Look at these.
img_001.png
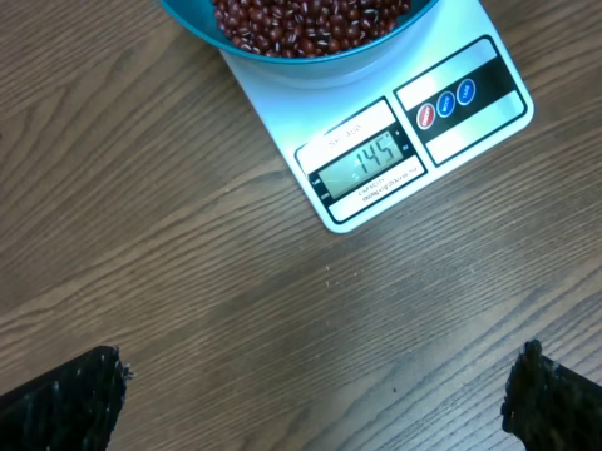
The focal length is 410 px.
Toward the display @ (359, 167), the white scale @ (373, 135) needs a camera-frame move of 8mm to the left, 19mm down and 3mm forward.
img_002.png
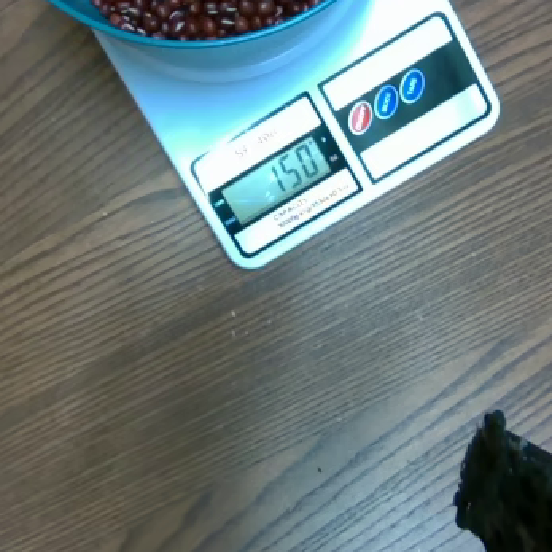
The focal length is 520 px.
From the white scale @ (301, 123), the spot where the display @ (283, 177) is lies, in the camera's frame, 8mm to the left, 25mm down and 6mm forward.
